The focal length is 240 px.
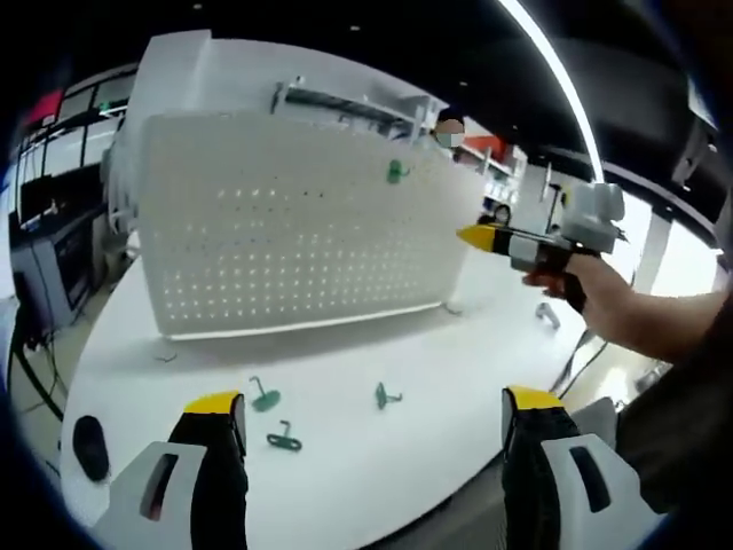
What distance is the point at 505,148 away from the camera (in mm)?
3843

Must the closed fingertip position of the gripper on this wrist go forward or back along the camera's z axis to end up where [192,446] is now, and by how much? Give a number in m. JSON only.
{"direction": "back", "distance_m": 0.073}

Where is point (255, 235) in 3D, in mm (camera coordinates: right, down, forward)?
(-174, -68, 339)

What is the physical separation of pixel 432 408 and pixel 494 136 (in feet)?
16.204

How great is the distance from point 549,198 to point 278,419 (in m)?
5.766

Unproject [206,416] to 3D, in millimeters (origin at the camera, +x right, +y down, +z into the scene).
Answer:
(-62, 52, 66)

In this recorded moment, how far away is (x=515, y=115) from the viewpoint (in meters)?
2.699

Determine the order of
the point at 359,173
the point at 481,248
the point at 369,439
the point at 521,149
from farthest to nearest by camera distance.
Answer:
1. the point at 521,149
2. the point at 359,173
3. the point at 369,439
4. the point at 481,248

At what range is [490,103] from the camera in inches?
103.07

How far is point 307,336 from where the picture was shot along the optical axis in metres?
0.444

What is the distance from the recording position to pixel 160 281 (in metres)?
0.279

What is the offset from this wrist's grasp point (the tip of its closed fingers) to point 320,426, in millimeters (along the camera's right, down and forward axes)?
(-64, 144, 153)

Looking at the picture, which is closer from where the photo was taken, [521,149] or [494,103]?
[494,103]

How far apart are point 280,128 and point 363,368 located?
0.402m

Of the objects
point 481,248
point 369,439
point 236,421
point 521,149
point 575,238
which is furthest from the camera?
point 521,149

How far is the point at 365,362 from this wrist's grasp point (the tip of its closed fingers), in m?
0.304

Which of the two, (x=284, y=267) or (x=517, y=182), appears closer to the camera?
(x=284, y=267)

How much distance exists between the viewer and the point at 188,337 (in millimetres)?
341

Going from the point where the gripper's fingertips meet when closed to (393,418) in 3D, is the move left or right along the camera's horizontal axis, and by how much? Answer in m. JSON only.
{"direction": "right", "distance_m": 0.036}

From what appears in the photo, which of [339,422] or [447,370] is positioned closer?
[339,422]

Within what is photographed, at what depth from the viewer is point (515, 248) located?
0.218 meters

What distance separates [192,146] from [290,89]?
6.887ft

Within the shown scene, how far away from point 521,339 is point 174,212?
0.812 m

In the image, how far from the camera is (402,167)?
41.0cm

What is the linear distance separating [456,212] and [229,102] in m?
2.684

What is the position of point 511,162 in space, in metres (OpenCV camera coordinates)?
(2.770, -2.319, 3.788)

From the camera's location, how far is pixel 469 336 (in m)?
0.550
